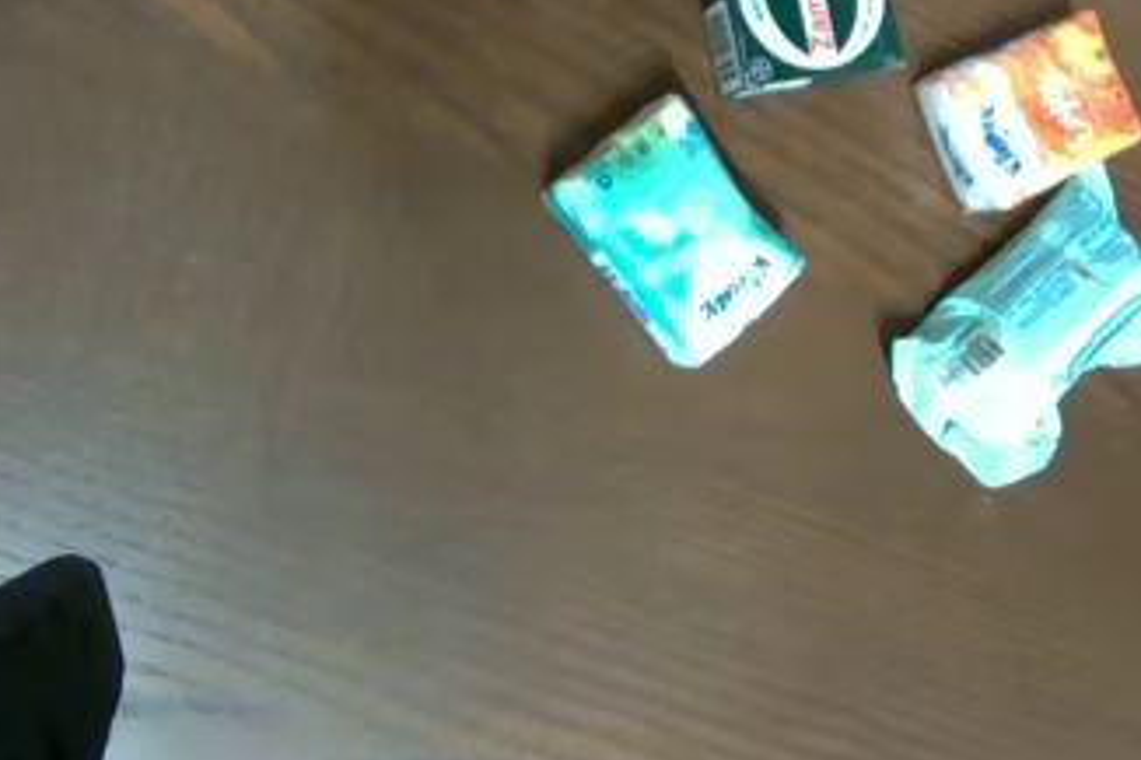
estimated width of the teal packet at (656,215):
5 cm
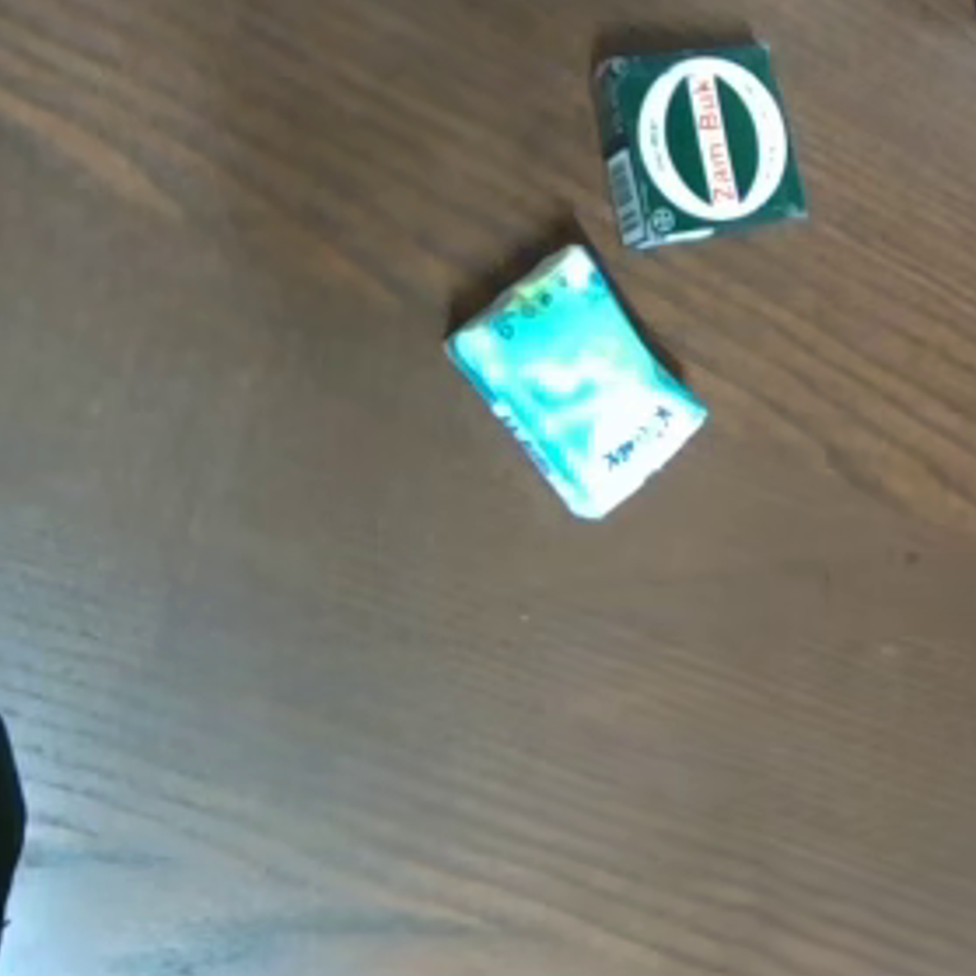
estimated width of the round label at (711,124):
5 cm
